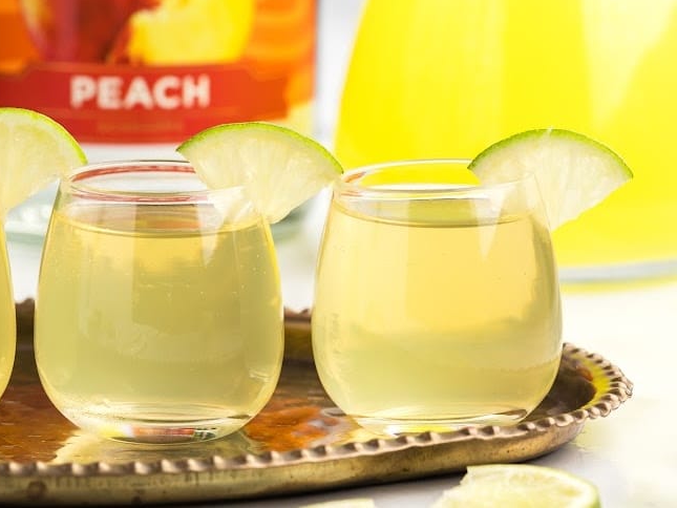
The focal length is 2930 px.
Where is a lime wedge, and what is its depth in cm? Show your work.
Location: (261, 164)
Opposite edges: (178, 147), (335, 178)
Span in pixels = √((335 - 178)² + (178 - 147)²) = 160 px
True span ≈ 3.5 cm
Depth = focal length · true span / span in pixels = 2930 · 3.5 / 160 = 64.1 cm
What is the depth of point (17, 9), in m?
0.838
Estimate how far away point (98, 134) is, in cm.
83.4
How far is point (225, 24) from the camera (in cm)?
83.4
